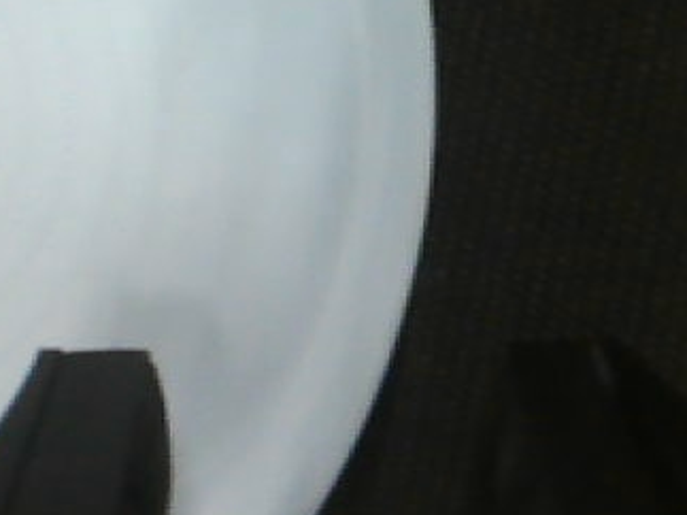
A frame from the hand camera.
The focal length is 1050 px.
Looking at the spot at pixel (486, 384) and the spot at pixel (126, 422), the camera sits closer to the spot at pixel (126, 422).
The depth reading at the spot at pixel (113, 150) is 14 centimeters.
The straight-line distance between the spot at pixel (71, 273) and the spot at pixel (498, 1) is 7 centimeters.
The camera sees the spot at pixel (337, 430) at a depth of 13 centimeters.
